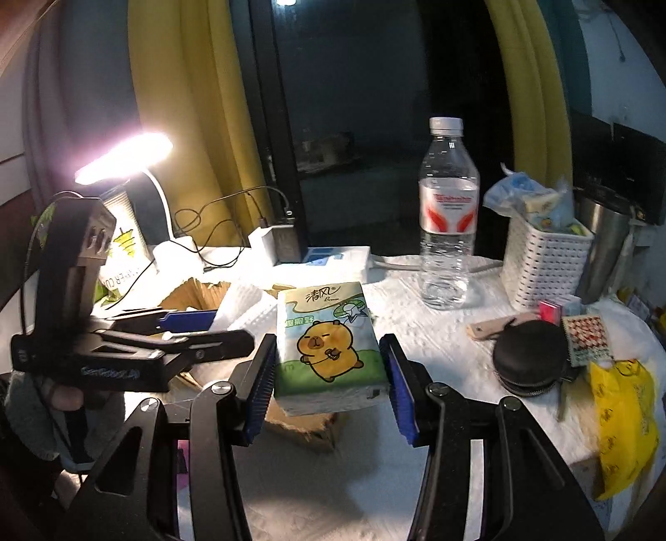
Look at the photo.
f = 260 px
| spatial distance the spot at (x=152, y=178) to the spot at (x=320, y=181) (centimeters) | 52.4 |
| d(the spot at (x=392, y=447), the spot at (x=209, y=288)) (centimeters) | 28.3 |
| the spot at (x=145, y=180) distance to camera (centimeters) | 50.6 |
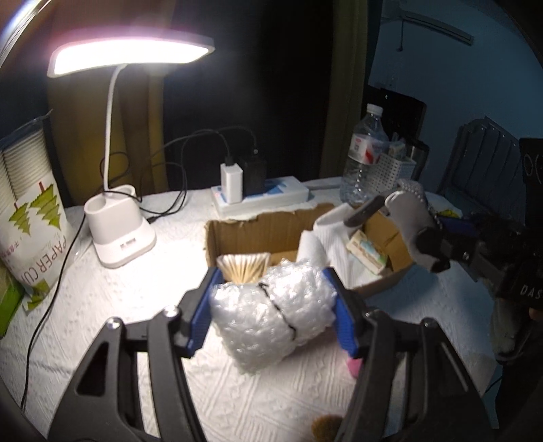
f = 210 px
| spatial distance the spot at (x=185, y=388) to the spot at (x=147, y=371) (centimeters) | 16.8 |
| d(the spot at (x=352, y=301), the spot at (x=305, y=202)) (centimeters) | 35.5 |
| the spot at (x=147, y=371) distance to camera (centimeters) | 13.9 |
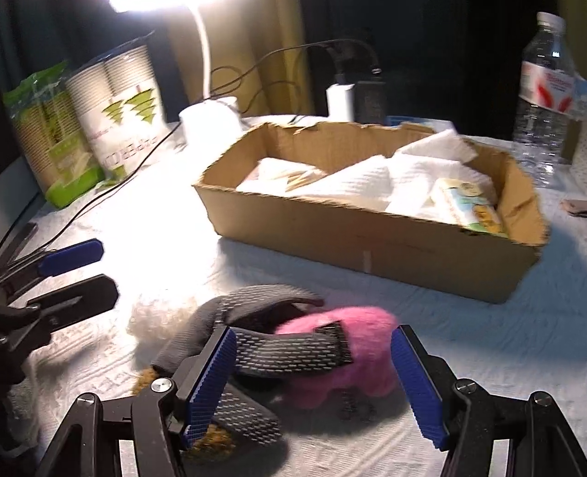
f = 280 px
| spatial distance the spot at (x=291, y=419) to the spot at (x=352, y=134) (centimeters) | 24.6 |
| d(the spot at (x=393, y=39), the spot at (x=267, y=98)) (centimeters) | 38.5 |
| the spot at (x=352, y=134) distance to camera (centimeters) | 26.0 |
